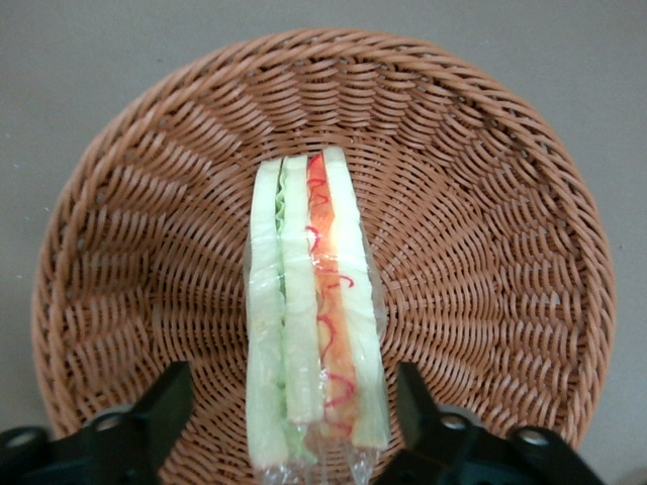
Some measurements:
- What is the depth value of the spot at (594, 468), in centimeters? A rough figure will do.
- around 28 centimeters
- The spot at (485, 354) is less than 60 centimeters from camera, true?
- yes
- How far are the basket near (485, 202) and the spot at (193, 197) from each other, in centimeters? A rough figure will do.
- around 17 centimeters
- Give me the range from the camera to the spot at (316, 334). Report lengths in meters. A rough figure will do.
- around 0.14 meters
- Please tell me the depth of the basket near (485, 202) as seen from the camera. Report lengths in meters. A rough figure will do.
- around 0.23 meters
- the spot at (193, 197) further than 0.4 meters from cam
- no
